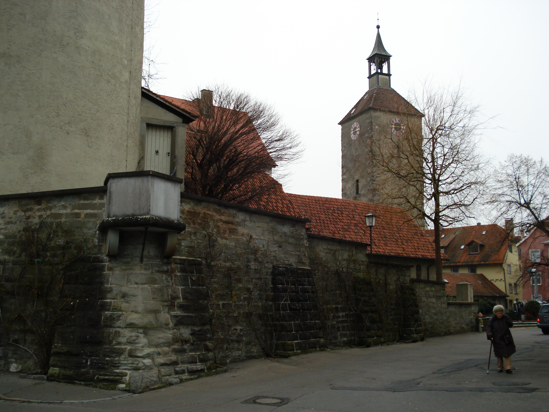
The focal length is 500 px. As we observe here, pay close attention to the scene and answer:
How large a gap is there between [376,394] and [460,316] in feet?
59.4

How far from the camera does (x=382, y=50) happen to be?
5203 centimetres

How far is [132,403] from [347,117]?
45.1m

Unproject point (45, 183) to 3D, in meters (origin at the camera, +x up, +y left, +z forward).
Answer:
(0.52, 5.26, 11.43)

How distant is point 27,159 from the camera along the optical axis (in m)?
11.3

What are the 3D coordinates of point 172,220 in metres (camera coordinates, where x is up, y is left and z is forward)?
(-0.26, 1.91, 9.32)

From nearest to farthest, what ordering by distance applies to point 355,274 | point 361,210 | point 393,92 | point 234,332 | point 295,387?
point 295,387 → point 234,332 → point 355,274 → point 361,210 → point 393,92

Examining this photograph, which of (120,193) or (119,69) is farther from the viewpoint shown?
(119,69)

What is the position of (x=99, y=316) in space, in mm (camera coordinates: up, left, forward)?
(-1949, 3074, 8742)

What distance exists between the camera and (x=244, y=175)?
20078mm

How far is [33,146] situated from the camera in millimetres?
11438

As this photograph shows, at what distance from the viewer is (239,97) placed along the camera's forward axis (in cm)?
2159

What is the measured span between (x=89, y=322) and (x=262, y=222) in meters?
5.06

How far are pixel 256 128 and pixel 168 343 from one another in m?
13.6

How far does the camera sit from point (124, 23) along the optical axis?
13.4m

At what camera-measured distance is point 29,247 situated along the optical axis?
9.66 m

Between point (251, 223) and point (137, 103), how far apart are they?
16.1 feet

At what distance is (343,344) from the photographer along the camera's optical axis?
48.6 ft

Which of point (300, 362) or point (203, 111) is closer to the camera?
point (300, 362)

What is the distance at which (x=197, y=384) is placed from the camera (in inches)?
344

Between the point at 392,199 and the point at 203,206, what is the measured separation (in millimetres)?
22162

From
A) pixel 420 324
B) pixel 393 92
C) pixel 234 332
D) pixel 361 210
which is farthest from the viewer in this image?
pixel 393 92

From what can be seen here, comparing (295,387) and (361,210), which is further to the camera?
(361,210)
